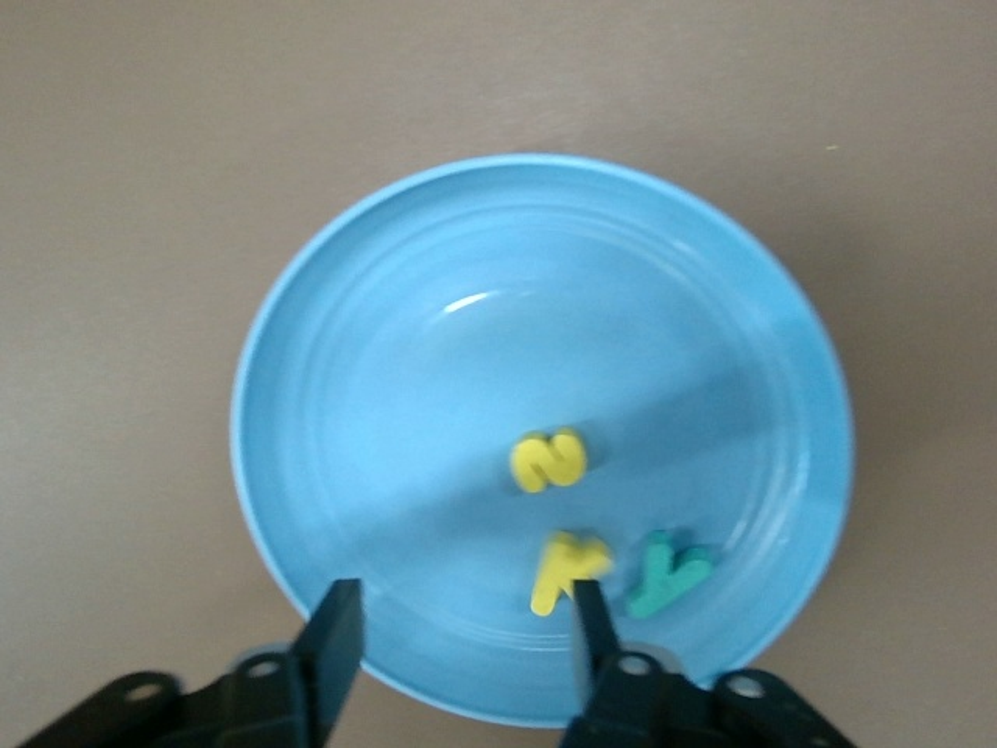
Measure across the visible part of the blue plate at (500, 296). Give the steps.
True size ≈ 19.3 cm
Edges: (248, 521), (830, 347)
Size in the image = √((830 − 248)² + (521 − 347)²) = 607 px
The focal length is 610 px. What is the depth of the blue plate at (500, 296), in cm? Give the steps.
Depth = focal length × true size ÷ size in the image = 610 × 19.3 ÷ 607 = 19.4 cm
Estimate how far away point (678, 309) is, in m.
0.19
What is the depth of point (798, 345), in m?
0.18
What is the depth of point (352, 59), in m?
0.19
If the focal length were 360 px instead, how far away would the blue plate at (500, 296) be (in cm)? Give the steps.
Depth = focal length × true size ÷ size in the image = 360 × 19.3 ÷ 607 = 11.4 cm
